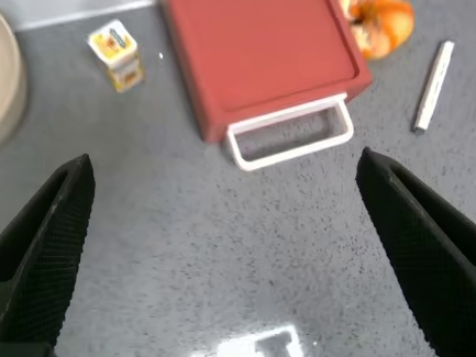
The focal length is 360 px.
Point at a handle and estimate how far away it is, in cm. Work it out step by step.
Position in the image: (252, 124)
Edges: (284, 109), (297, 156)
Span in pixels = sqrt((297 - 284)^2 + (156 - 109)^2) = 49 px
Physical span: about 5.8 cm
Depth = focal length * physical span / span in pixels = 360 * 5.8 / 49 = 42.6 cm
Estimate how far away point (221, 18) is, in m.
0.415
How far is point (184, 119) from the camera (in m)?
0.464
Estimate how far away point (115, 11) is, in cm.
49.0
